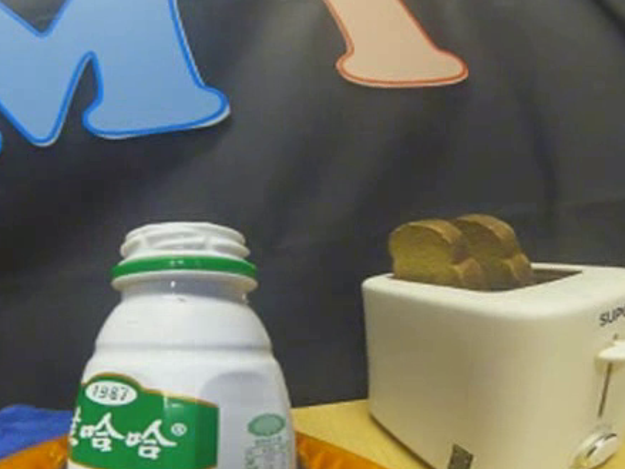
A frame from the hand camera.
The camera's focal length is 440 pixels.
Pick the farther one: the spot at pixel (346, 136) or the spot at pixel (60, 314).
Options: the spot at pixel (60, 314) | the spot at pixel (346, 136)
the spot at pixel (346, 136)
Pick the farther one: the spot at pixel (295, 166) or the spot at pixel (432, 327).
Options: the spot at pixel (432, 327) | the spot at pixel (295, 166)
the spot at pixel (295, 166)
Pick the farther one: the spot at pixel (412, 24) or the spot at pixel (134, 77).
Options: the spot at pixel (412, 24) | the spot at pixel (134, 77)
the spot at pixel (412, 24)
